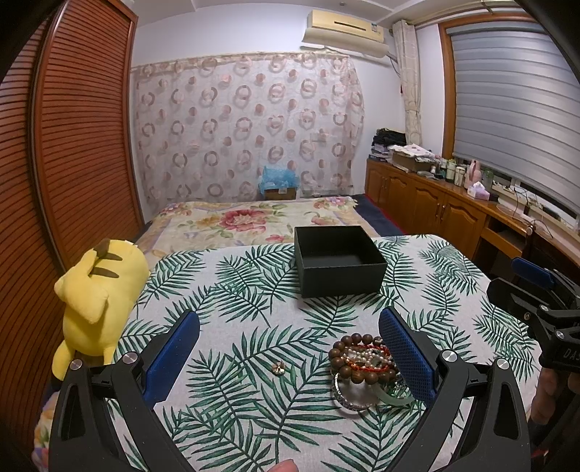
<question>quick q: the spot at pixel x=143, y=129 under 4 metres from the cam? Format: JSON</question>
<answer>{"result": true}</answer>
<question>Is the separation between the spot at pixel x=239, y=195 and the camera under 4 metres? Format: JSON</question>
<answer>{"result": true}</answer>
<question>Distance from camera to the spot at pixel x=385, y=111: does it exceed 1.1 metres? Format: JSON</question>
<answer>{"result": true}</answer>
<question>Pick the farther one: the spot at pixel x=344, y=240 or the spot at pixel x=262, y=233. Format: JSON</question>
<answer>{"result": "spot at pixel x=262, y=233"}</answer>
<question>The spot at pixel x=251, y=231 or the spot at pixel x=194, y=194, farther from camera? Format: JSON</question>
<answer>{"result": "spot at pixel x=194, y=194"}</answer>
